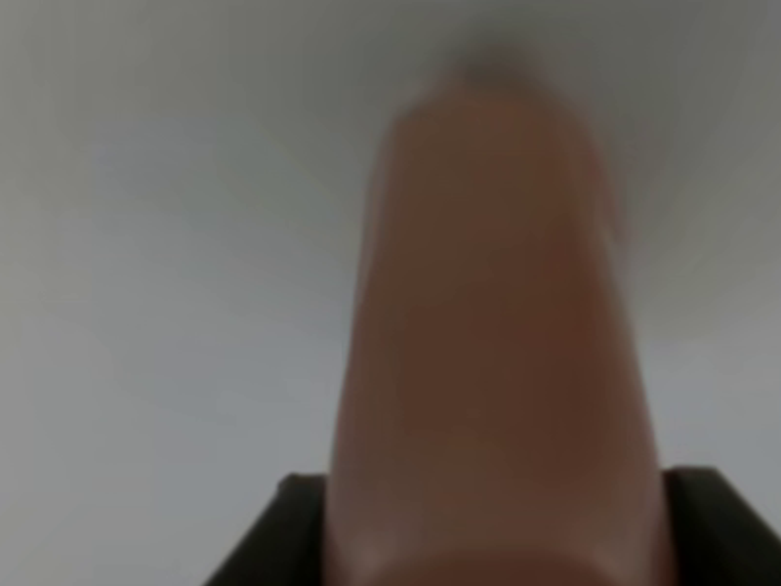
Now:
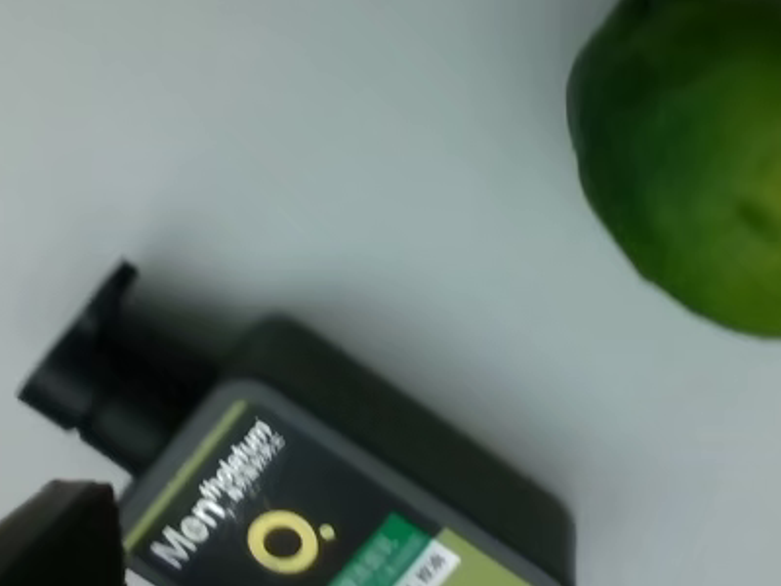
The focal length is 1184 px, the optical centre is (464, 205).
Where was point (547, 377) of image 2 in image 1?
out of view
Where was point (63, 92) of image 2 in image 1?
out of view
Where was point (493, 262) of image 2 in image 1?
out of view
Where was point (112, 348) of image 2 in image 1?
out of view
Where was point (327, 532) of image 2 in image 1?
out of view
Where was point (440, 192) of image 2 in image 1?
out of view
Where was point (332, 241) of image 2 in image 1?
out of view
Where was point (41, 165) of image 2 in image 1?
out of view
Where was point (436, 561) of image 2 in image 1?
out of view
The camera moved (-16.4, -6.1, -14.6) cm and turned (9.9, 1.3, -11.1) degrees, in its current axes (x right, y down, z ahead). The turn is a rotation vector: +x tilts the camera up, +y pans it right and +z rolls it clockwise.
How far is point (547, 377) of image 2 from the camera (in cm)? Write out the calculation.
Match in image 1: out of view, so can't triangulate
Depth ≈ 30.4 cm
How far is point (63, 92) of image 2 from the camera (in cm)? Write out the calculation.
Match in image 1: out of view, so can't triangulate
Depth ≈ 29.5 cm
